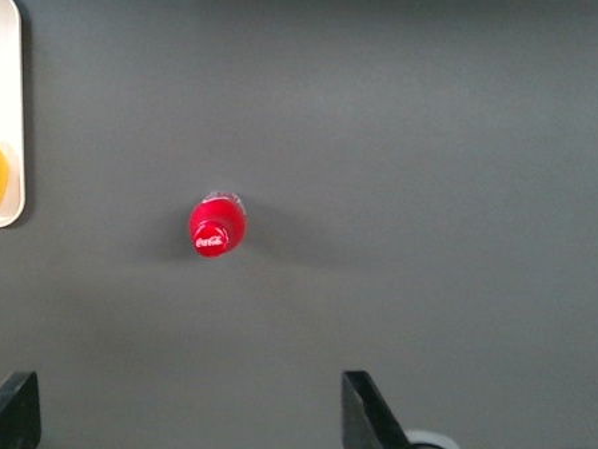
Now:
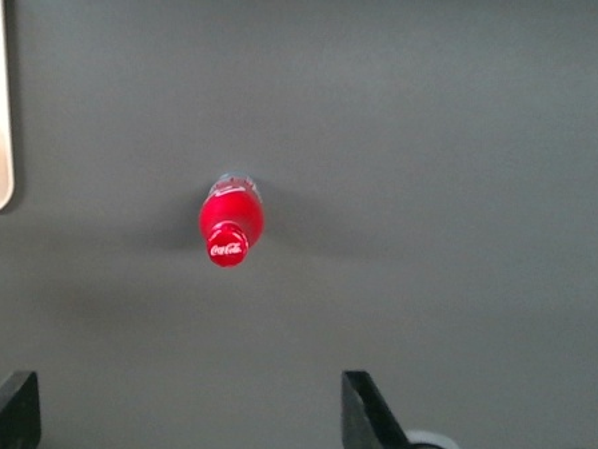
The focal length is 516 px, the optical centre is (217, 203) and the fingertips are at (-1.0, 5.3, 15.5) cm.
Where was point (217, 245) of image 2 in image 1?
[201, 238]
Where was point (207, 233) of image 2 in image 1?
[193, 230]
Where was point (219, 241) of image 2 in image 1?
[203, 234]
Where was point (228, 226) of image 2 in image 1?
[212, 223]
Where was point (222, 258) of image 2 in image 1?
[205, 249]
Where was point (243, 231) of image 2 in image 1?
[225, 227]
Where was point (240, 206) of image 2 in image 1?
[224, 209]
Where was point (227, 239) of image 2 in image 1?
[210, 233]
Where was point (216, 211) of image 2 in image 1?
[202, 213]
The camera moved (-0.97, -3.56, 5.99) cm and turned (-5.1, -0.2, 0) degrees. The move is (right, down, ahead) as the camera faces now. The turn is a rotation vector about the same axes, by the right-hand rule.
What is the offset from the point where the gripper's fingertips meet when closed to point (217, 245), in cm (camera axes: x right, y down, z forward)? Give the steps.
Same point in image 1: (201, 238)
Lens distortion: small
With the camera's turn undone = (201, 238) rotated by (5.1, 0.2, 0) degrees = (203, 192)
Disparity in y = 192 - 245 = -53 px
Pixels from centre = 192 - 203 = -11 px
Depth = (focal length * move down - pixels from centre * move ahead) / disparity = (516 * (-3.56) - (-11) * 5.99) / (-53) = (-1836.96 - (-65.89)) / (-53) = -1771.07 / (-53) = 33.4 cm
Right of the camera = (x - centre x) * depth / focal length = (217 - 217) * 33.4 / 516 = 0.0 cm
Down from the camera = (y - centre y) * depth / focal length = (245 - 203) * 33.4 / 516 = 2.7 cm
Offset = (right, down, depth) - fingertips = (0.0, 2.7, 33.4) - (-1.0, 5.3, 15.5) = (1.0, -2.6, 17.9) cm
If I closed now, would that point be between the fingertips? no
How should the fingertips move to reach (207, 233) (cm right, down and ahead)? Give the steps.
Same point in image 1: (193, 230)
Lens distortion: small
With the camera's turn undone = (193, 230) rotated by (5.1, 0.2, 0) degrees = (195, 184)
Disparity in y = 184 - 233 = -49 px
Pixels from centre = 184 - 203 = -19 px
Depth = (focal length * move down - pixels from centre * move ahead) / disparity = (516 * (-3.56) - (-19) * 5.99) / (-49) = (-1836.96 - (-113.81)) / (-49) = -1723.15 / (-49) = 35.2 cm
Right of the camera = (x - centre x) * depth / focal length = (207 - 217) * 35.2 / 516 = -0.7 cm
Down from the camera = (y - centre y) * depth / focal length = (233 - 203) * 35.2 / 516 = 2.0 cm
Offset = (right, down, depth) - fingertips = (-0.7, 2.0, 35.2) - (-1.0, 5.3, 15.5) = (0.3, -3.3, 19.7) cm
If I closed now, would that point be between the fingertips? no
